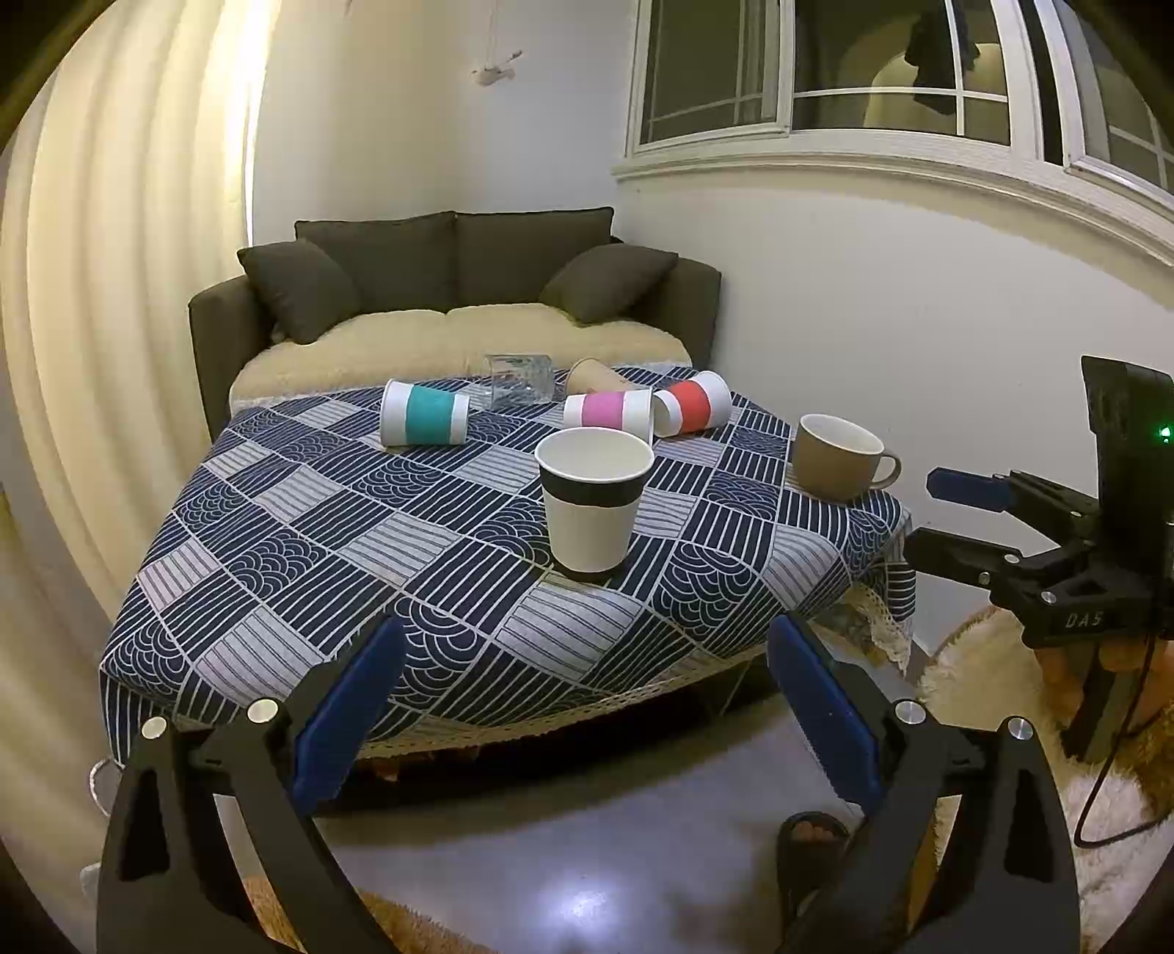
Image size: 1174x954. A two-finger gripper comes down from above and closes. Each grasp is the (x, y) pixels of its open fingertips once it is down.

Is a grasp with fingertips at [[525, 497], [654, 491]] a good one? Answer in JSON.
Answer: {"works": true}

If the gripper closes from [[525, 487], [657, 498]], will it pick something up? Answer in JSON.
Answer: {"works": true}

